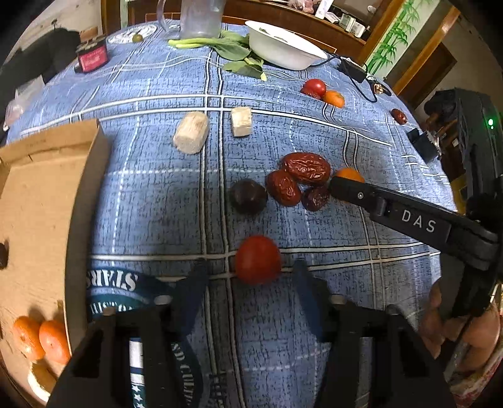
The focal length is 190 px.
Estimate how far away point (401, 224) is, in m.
0.077
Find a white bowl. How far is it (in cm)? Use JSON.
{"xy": [289, 56], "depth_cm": 21.7}
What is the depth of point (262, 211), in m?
0.148
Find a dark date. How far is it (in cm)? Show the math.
Pixel: (282, 186)
Edges: (272, 172), (294, 205)
Span in the image = √((294 - 272)² + (205 - 172)²) = 40 px
Physical span ≈ 3.1 cm
Depth = focal length · physical span / span in the image = 190 · 3.1 / 40 = 14.7 cm
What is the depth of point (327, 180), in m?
0.157
